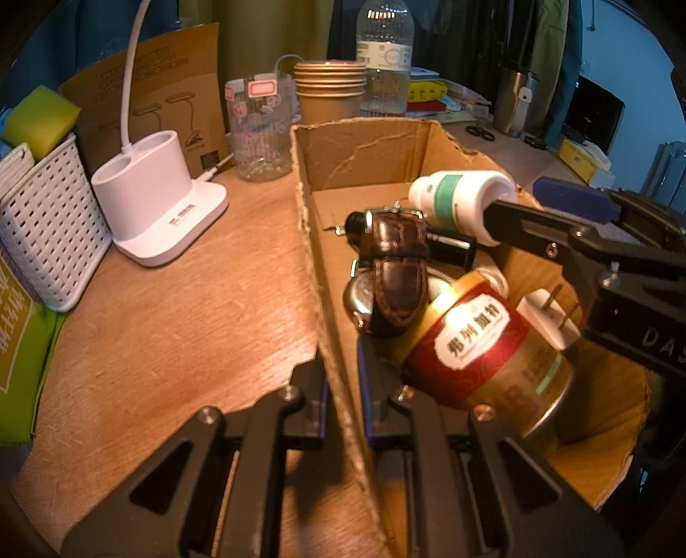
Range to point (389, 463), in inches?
3.9
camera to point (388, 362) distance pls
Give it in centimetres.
9.3
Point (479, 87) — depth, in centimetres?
79.0
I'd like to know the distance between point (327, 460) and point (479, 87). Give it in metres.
1.281
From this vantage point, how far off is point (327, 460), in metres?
0.100
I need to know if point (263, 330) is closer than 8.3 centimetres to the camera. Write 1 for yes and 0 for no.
0
